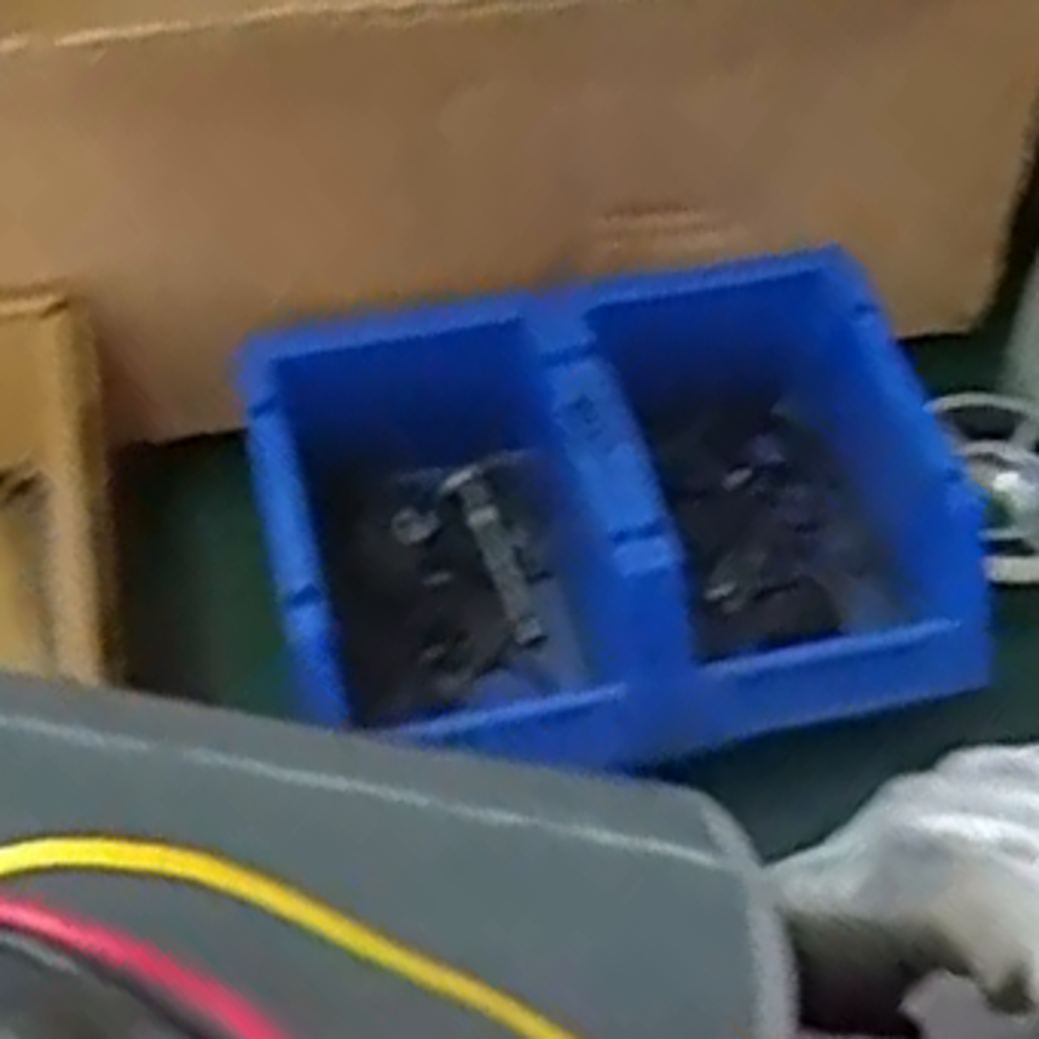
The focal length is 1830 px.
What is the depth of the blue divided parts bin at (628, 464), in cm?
59.7
